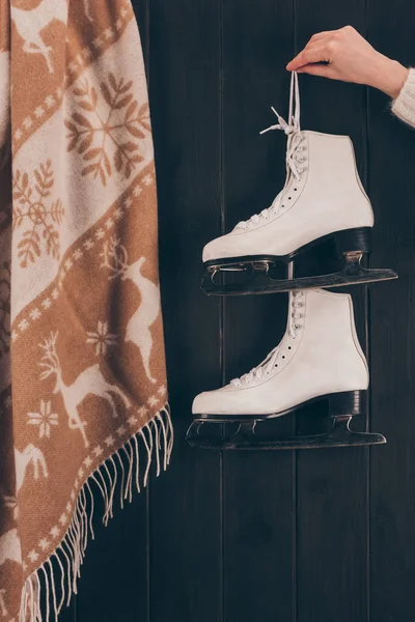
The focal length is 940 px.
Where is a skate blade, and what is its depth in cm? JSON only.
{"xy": [281, 444], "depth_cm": 133.6}
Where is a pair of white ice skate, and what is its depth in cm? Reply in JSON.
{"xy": [312, 307], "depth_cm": 132.8}
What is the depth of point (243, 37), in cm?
142.5
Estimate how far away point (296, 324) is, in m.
1.339
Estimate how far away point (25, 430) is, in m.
1.289
